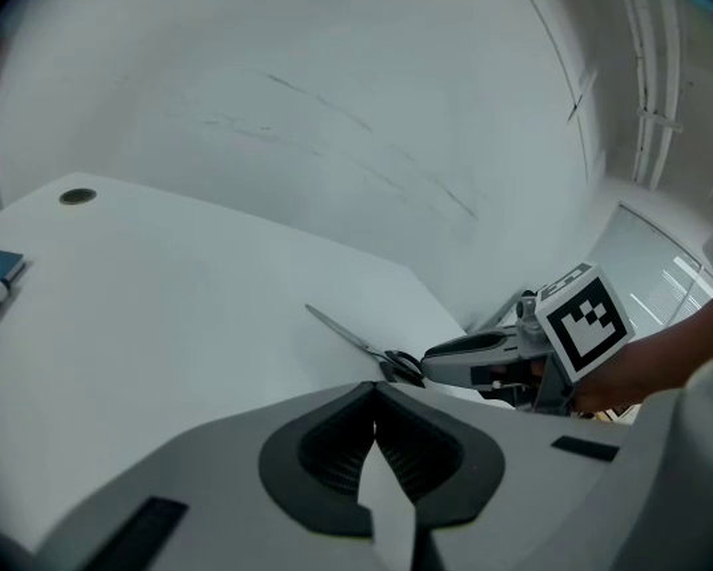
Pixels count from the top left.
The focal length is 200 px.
The camera is separated from the spot at pixel (341, 288) by 33.6 centimeters.
The camera is separated from the spot at pixel (237, 212) by 36.9 centimeters.
The camera is separated from the spot at pixel (269, 378) by 15.8 centimeters.
The camera is separated from the spot at pixel (212, 196) by 48.4 centimeters.
